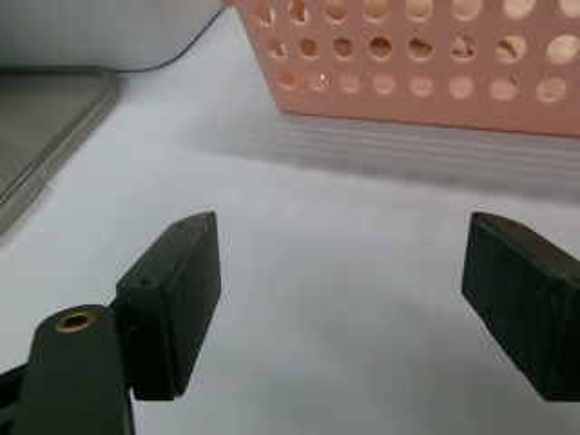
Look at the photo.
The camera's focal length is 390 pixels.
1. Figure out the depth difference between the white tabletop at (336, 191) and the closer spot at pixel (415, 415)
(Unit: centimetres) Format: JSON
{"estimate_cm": 5.6}
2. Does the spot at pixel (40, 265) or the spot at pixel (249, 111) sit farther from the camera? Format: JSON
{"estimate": "spot at pixel (249, 111)"}
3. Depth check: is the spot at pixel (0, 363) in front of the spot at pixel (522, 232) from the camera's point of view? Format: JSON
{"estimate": false}
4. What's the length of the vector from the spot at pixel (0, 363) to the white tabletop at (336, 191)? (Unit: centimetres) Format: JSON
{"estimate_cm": 14.2}
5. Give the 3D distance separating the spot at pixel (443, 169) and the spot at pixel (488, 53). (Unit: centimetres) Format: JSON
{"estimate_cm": 4.4}
